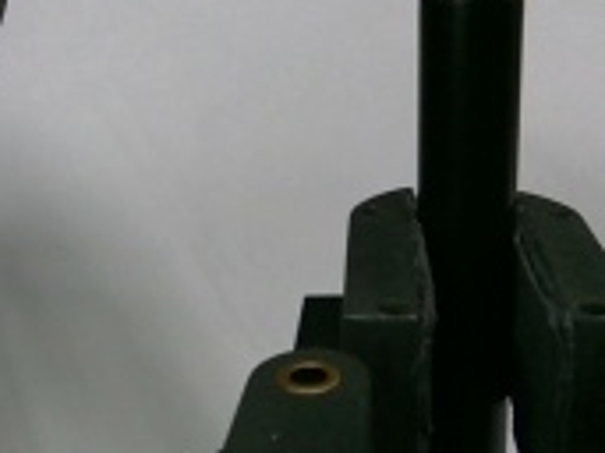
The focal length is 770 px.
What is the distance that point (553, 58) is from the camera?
33.2cm

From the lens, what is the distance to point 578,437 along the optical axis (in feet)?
0.233

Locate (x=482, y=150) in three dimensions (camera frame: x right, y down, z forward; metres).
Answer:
(0.019, -0.008, 0.081)

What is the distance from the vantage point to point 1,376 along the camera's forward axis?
0.755 ft

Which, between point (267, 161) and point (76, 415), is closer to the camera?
point (76, 415)

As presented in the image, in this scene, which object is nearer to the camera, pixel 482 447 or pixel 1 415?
pixel 482 447

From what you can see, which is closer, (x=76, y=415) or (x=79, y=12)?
(x=76, y=415)

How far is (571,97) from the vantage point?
31.0cm

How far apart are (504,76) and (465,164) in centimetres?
1.0

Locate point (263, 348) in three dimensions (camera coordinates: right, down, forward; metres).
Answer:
(-0.011, 0.036, 0.230)

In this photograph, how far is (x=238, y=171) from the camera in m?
0.288

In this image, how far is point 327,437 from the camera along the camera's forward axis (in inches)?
2.44

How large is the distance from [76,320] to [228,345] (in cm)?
4.8

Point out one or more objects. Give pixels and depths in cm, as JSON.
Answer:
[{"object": "black handle", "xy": [465, 139], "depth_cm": 8.0}]

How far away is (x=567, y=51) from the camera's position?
1.101 ft

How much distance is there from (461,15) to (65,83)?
11.25 inches

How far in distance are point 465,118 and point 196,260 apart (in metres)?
0.186

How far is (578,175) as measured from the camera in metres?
0.275
